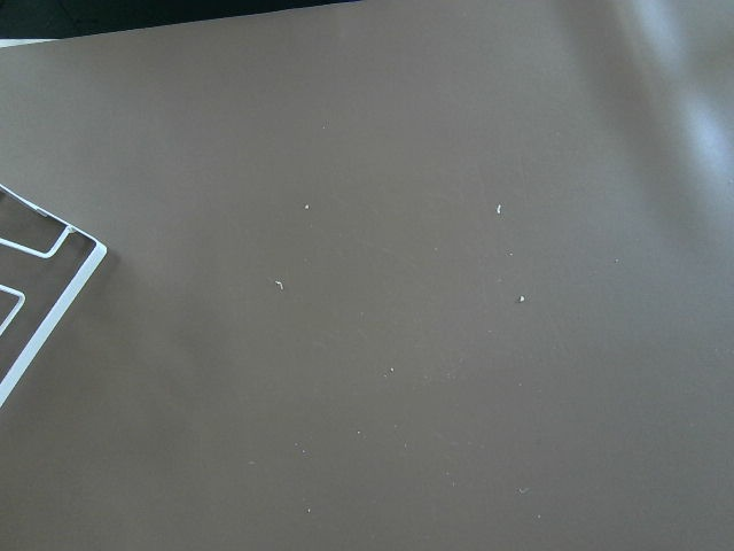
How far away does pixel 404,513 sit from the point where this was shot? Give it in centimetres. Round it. about 35cm
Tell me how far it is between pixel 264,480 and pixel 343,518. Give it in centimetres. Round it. about 6cm
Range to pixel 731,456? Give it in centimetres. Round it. about 37cm
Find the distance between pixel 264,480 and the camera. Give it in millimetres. about 353mm
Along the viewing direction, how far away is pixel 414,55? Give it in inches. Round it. about 17in
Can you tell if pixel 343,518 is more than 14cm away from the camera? yes
